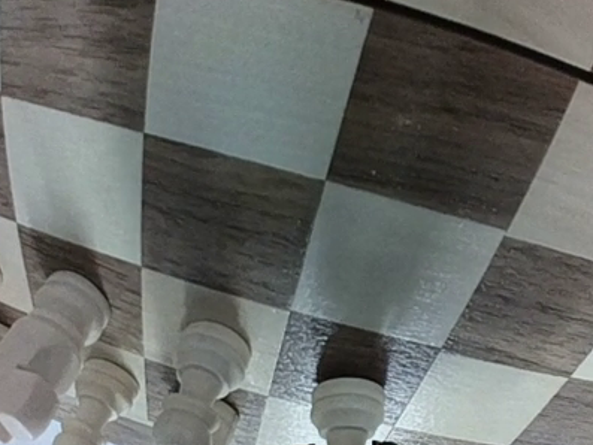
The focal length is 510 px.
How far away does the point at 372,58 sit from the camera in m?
0.067

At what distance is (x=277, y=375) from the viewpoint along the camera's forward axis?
110mm

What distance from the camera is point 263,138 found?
78 millimetres

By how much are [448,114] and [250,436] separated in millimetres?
99

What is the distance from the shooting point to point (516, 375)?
9.7 cm

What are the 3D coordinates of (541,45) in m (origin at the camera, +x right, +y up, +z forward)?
(0.033, 0.024, 0.061)

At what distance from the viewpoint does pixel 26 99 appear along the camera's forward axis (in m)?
0.082

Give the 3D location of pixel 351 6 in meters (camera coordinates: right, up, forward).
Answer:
(0.007, 0.029, 0.064)

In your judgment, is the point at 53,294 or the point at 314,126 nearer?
the point at 314,126

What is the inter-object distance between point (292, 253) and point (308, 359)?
0.028 metres

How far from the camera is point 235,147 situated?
79mm

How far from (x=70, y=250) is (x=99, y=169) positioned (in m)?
0.023

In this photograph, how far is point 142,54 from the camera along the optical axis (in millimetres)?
73

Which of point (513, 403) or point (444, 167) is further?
point (513, 403)

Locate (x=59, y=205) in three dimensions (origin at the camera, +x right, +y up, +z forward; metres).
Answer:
(-0.047, 0.003, 0.094)

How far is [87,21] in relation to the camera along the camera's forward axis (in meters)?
0.072

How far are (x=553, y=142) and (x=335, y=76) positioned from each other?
0.034m

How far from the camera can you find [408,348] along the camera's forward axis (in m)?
0.098

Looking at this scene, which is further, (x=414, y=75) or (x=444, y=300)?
(x=444, y=300)

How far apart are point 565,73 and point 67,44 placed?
76 millimetres
